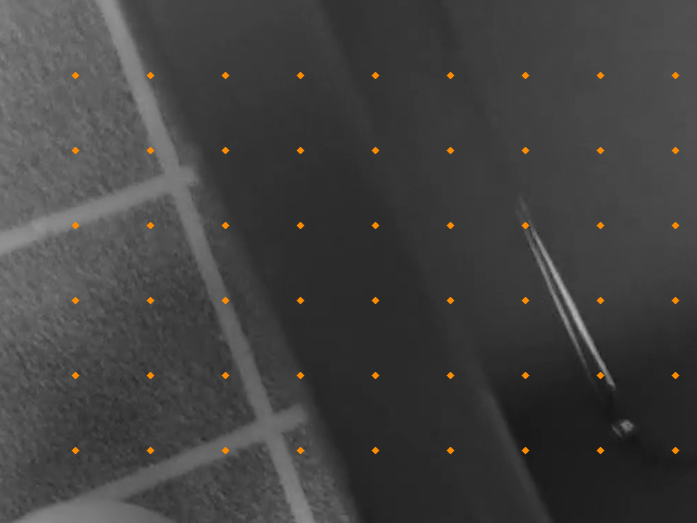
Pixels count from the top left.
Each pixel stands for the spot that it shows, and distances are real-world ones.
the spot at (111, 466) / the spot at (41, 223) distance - 3.7 centimetres
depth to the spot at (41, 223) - 17.9 centimetres
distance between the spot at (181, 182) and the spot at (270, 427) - 3.9 centimetres
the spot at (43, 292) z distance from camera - 17.9 centimetres
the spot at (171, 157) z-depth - 18.7 centimetres
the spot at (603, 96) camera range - 19.4 centimetres
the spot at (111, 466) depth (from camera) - 17.9 centimetres
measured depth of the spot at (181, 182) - 18.7 centimetres
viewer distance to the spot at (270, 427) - 18.9 centimetres
